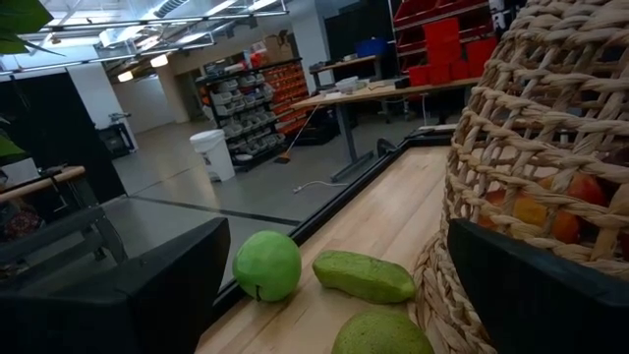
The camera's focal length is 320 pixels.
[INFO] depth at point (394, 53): 470 centimetres.
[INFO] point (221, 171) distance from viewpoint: 389 centimetres.
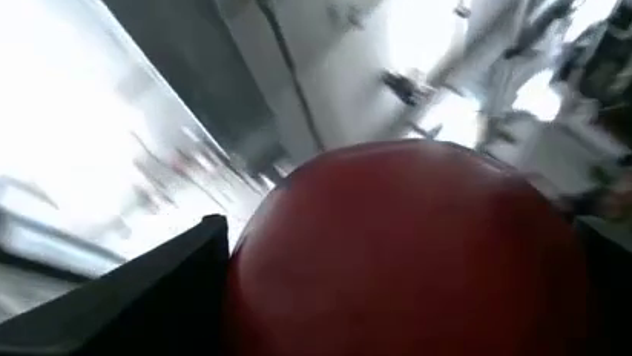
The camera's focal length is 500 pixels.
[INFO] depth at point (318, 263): 8 centimetres.
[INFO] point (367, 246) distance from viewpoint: 8 centimetres.
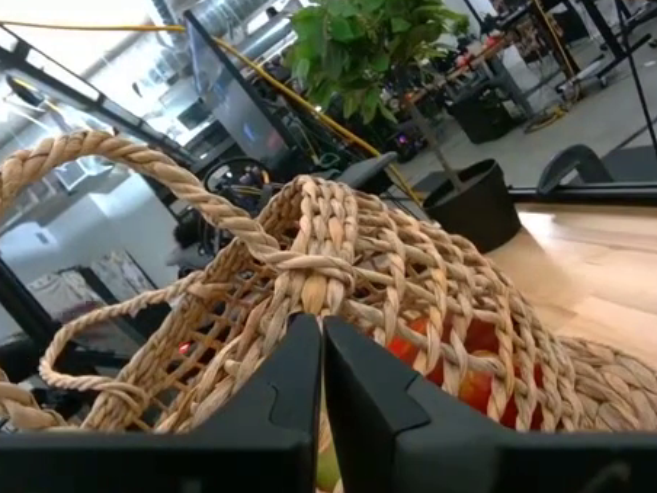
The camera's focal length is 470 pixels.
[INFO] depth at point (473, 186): 66 centimetres.
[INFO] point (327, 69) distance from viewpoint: 59 centimetres.
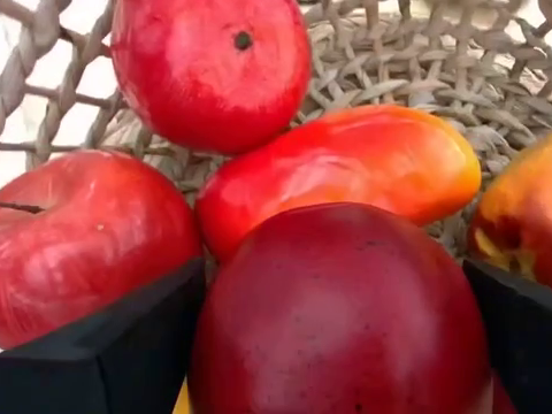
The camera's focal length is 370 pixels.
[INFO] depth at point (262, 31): 12 centimetres.
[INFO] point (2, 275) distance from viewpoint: 11 centimetres.
